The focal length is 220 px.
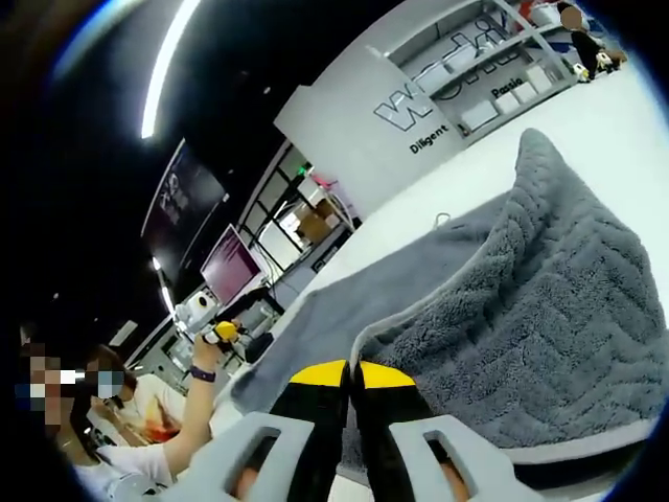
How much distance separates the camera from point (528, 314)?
101 mm

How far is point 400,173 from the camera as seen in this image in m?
2.55

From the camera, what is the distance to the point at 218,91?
151.1 cm

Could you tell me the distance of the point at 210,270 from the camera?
0.98 m

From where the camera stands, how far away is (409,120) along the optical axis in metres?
2.16

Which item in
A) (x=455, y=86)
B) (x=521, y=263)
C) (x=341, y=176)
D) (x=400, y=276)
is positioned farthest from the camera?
(x=341, y=176)

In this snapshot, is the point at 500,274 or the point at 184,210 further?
the point at 184,210

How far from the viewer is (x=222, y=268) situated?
3.098 feet

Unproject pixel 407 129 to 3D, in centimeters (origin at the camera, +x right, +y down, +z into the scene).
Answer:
(69.1, -155.5, 222.4)

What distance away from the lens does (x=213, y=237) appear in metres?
0.87

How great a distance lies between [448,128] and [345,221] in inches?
70.44

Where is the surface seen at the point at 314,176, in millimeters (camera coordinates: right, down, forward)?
(-465, -1142, 2820)

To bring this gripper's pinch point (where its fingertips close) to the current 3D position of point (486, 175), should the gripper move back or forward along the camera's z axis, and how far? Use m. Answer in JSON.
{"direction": "forward", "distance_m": 0.247}

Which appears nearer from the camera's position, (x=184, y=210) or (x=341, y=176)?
(x=184, y=210)

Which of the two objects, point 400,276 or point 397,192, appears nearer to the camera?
point 400,276

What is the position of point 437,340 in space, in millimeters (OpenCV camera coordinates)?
(61, 55, 137)

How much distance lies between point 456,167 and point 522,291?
675 millimetres

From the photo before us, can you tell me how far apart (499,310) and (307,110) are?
312.5 cm

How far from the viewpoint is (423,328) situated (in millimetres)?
146

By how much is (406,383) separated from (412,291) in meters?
0.17

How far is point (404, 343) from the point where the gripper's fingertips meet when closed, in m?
0.04

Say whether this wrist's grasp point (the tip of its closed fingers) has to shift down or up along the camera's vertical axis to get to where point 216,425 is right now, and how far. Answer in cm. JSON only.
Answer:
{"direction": "down", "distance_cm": 26.4}

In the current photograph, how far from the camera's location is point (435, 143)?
2.20 metres

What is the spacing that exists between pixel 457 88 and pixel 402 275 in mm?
2634

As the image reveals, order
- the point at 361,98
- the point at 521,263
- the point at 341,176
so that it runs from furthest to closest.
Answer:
the point at 341,176, the point at 361,98, the point at 521,263

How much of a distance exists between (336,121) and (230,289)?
7.964 ft

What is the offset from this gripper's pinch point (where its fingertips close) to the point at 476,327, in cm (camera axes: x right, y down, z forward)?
(7.5, -1.0, -0.1)
